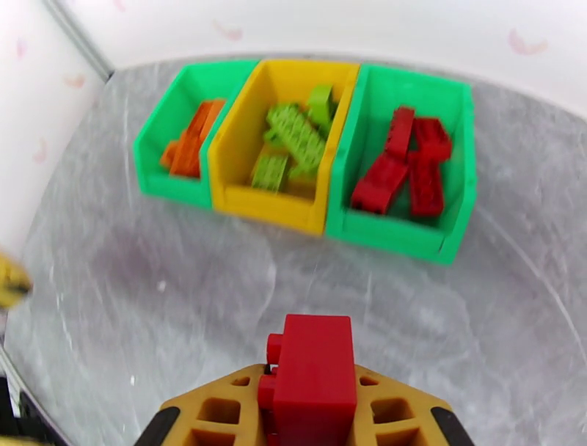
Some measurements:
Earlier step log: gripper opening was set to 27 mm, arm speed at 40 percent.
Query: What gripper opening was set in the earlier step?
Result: The gripper opening was set to 27 mm.
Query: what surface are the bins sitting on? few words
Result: Grey, marble-look surface
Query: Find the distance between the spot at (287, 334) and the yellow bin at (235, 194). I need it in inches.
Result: approximately 9.4 inches
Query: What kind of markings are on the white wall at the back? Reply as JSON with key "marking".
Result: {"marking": "small, faint pinkish curved marks"}
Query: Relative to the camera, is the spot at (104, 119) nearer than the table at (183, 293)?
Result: no
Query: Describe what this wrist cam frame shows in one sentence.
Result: A gripper holds a red toy brick in front of three small bins, two green and one yellow, containing orange, lime green and red bricks.
